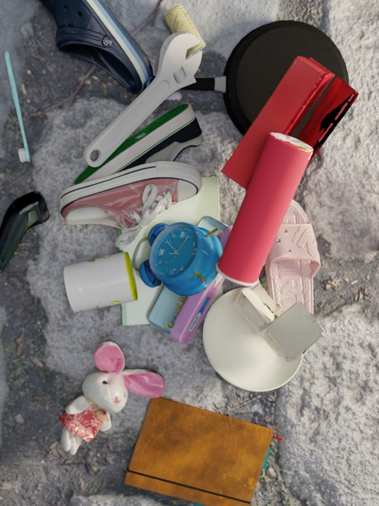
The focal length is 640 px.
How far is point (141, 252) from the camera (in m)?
1.108
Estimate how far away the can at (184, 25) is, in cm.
107.8
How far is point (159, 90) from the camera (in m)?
1.015
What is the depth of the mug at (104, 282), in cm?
105.6
